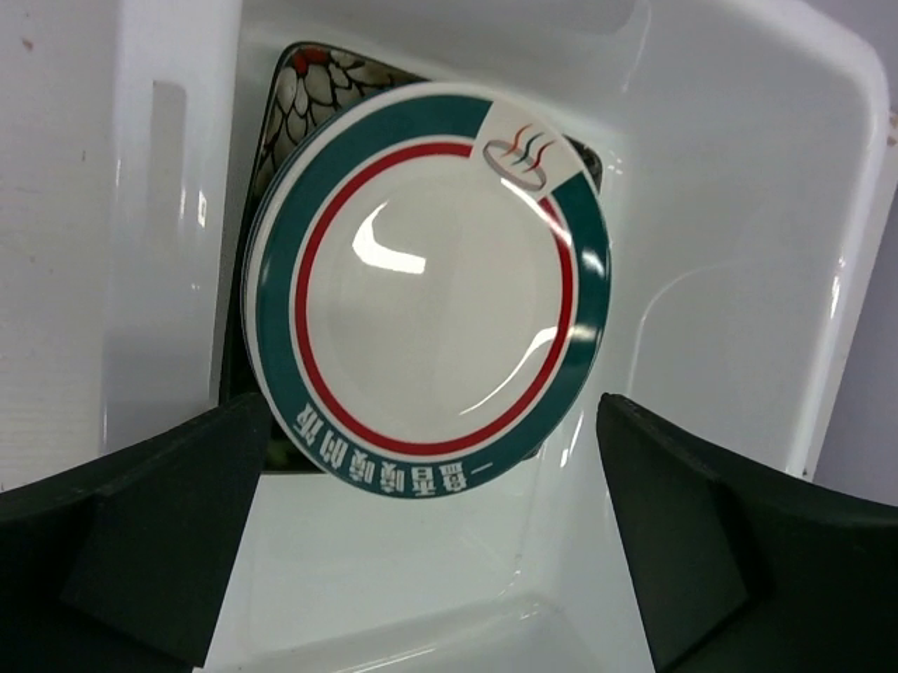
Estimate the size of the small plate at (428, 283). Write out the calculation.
Actual size ≈ 19.1 cm
Edges: (427, 83), (427, 497)
Size in pixels = 497 − 83 = 414 px
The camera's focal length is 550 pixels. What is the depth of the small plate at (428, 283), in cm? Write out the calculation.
Distance from the camera = focal length × actual size / size in pixels = 550 × 19.1 / 414 = 25.4 cm
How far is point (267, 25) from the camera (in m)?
0.224
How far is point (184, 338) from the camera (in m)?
0.123
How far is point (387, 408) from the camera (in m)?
0.268
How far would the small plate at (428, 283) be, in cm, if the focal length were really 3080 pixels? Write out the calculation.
Distance from the camera = focal length × actual size / size in pixels = 3080 × 19.1 / 414 = 142.1 cm
